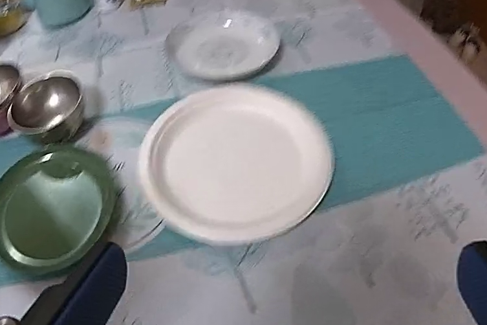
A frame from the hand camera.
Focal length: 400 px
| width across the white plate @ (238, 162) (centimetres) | 22.5 |
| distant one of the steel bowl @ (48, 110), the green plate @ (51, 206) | steel bowl |
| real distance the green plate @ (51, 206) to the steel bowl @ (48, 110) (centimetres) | 13.9 |
